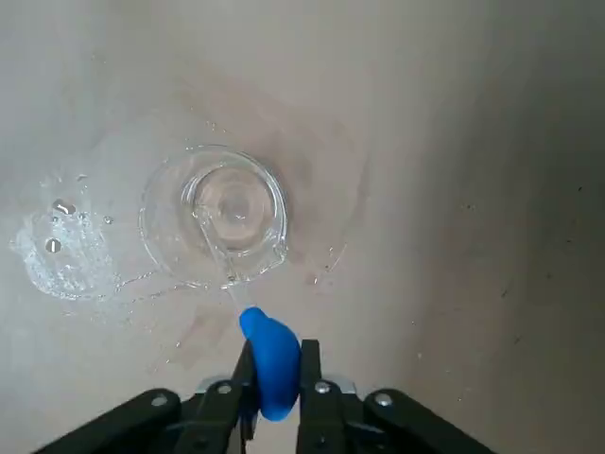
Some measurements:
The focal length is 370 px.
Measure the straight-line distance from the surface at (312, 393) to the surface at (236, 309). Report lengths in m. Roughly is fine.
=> 0.27
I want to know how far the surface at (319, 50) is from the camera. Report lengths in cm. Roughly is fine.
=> 34
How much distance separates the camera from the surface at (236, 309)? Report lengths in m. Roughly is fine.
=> 0.36
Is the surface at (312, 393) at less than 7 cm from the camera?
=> No
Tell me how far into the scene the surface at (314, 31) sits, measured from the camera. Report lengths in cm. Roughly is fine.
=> 34
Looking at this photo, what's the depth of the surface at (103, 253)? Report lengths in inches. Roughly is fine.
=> 14
